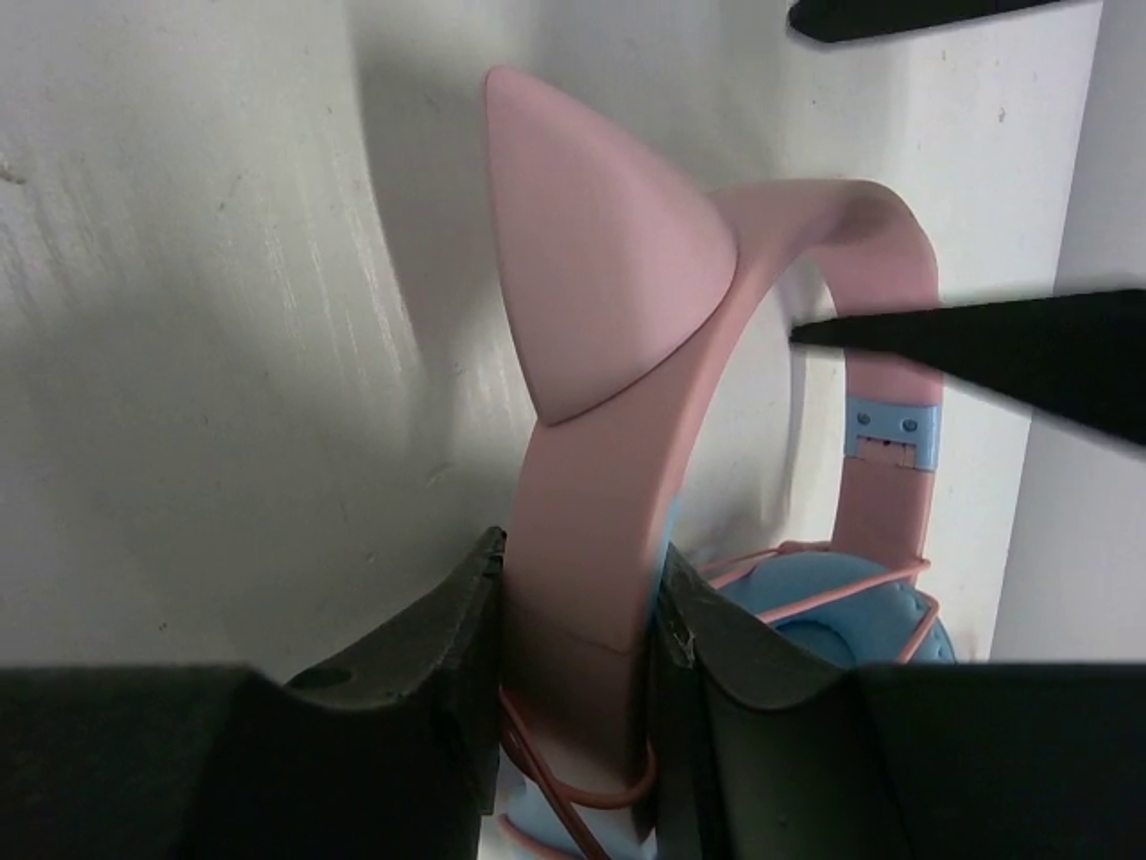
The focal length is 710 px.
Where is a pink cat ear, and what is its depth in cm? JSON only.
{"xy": [615, 251], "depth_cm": 10.1}
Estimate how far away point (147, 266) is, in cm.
9.3
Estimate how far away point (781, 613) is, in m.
0.184
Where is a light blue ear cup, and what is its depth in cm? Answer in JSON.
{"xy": [869, 626], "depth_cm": 18.6}
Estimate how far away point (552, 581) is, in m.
0.112
